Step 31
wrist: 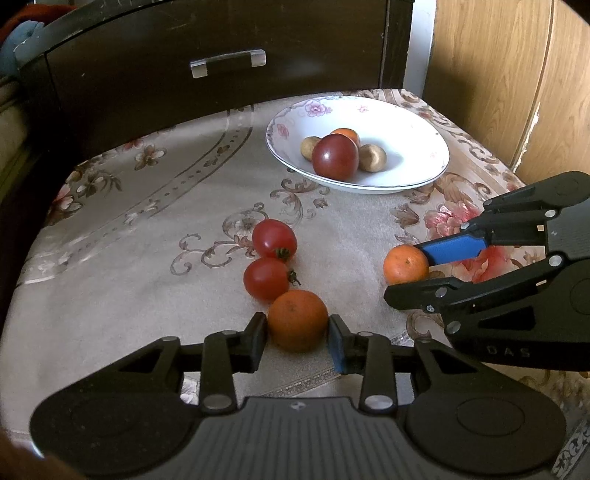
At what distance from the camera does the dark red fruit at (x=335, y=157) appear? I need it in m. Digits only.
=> 0.198
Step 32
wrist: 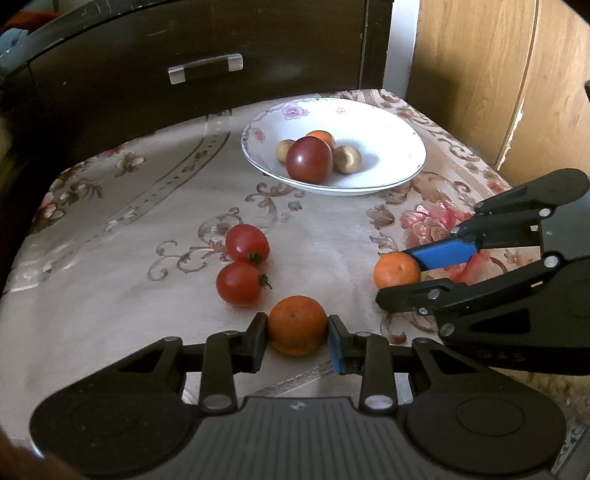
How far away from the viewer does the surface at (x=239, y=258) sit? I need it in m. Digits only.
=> 0.168
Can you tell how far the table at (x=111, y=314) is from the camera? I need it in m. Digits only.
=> 0.155
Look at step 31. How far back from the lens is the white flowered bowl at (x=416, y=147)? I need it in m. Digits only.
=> 0.245
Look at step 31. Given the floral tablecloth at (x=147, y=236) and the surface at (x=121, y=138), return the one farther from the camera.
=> surface at (x=121, y=138)
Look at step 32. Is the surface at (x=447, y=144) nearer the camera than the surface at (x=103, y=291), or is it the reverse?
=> surface at (x=103, y=291)
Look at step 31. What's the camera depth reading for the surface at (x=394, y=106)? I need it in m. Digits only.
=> 0.264
